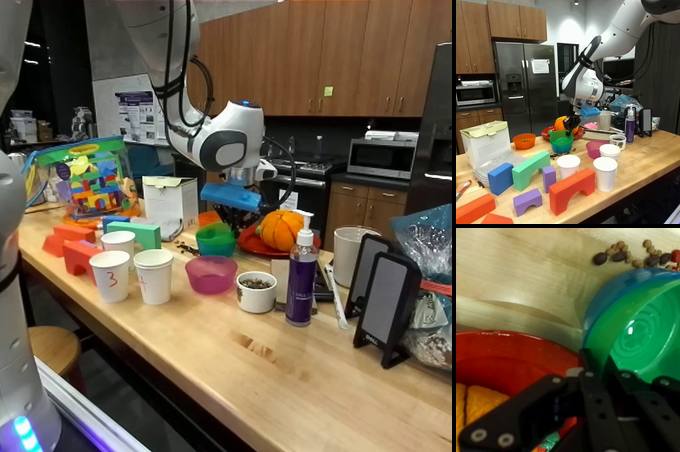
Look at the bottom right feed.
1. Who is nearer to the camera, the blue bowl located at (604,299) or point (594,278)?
It's the blue bowl located at (604,299).
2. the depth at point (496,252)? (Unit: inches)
Depth: 6.4in.
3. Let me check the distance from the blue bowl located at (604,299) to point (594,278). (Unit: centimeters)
The distance is about 3.5cm.
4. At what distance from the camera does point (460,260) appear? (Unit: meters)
0.161m.
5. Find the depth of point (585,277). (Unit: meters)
That's 0.188m.
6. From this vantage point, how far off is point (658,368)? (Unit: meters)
Close to 0.227m.
